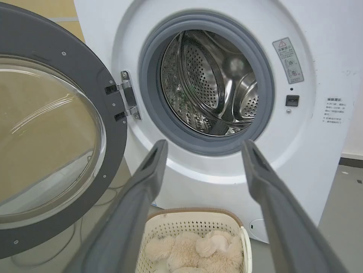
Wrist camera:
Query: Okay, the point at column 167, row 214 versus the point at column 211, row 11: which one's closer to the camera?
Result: The point at column 211, row 11
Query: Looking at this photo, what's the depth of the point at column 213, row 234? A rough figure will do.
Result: About 502mm
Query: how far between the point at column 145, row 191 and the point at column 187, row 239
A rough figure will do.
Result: About 494mm
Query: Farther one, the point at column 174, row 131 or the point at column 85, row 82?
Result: The point at column 174, row 131
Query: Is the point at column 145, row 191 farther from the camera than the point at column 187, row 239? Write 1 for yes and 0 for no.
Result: 0
